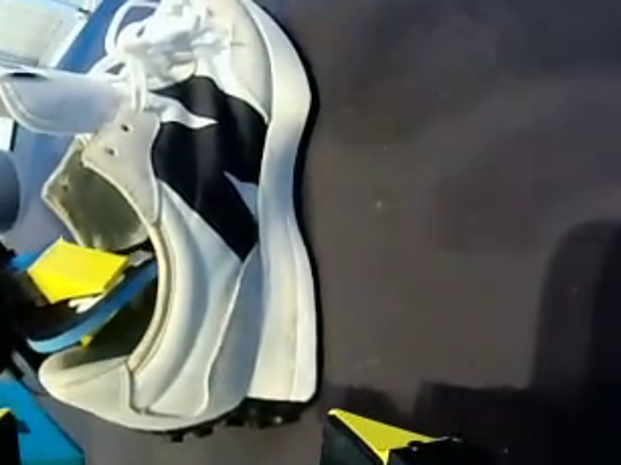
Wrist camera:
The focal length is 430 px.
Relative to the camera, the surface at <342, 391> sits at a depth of 0.19 metres.
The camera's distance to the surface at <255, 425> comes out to 0.22 metres.
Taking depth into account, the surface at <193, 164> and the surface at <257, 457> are 0.16 metres apart.
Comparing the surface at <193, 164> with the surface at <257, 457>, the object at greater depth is the surface at <257, 457>.
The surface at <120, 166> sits 0.16 metres from the camera.
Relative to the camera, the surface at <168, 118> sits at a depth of 0.18 metres.
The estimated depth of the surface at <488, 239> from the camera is 0.16 metres.
